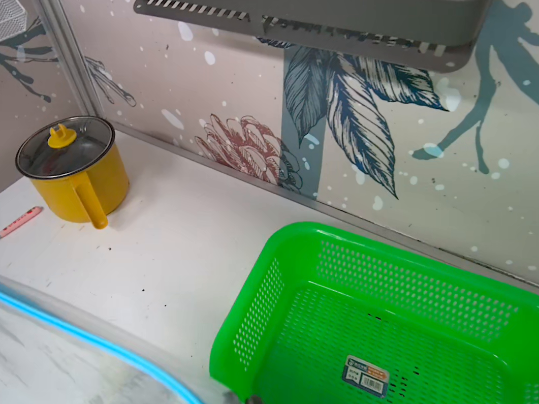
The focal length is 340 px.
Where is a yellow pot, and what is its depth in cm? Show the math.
Position in the image: (71, 163)
Opposite edges: (44, 200), (114, 144)
Span in pixels = √((114 − 44)² + (200 − 144)²) = 90 px
Physical span ≈ 15.4 cm
Depth = focal length × physical span ÷ span in pixels = 340 × 15.4 ÷ 90 = 58.2 cm
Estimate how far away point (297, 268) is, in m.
0.523
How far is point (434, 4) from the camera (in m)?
0.262
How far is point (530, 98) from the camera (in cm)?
40.7
